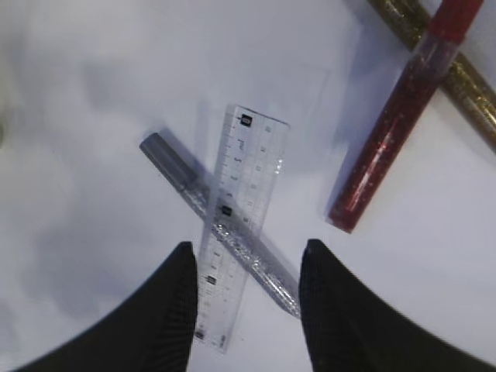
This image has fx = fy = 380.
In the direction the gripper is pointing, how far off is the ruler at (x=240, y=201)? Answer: Looks like 8.5 centimeters.
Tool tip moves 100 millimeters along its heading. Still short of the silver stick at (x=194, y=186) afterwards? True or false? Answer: False
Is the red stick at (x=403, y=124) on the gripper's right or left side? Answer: Right!
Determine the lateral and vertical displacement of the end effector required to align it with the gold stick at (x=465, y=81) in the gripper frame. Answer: Go 8.8 centimeters right and 4.3 centimeters up.
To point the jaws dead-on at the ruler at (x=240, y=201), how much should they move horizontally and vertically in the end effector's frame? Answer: The sideways and vertical offset from the gripper's axis to the ruler at (x=240, y=201) is 0.1 centimeters left and 2.9 centimeters down.
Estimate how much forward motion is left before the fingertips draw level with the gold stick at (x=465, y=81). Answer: Roughly 5.1 centimeters.
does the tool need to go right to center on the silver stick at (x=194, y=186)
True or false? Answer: False
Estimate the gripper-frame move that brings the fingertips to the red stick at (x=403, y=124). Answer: It's 6.6 centimeters right, 2.6 centimeters up and 4.9 centimeters forward.
